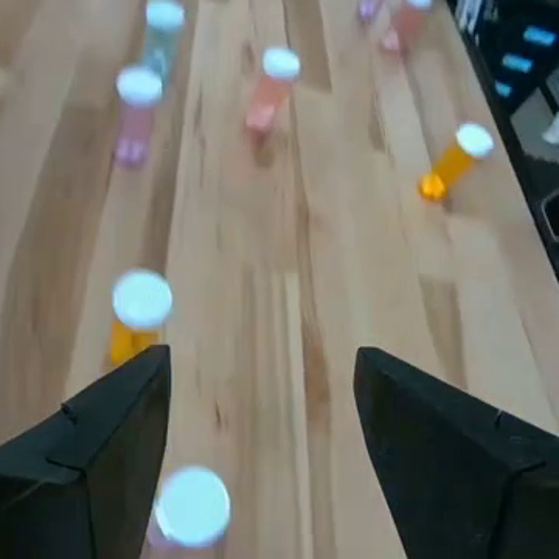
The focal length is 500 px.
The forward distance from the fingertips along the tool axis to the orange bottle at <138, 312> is 111 mm.
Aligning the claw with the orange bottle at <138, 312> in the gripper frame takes 50 mm to the left and 34 mm down.
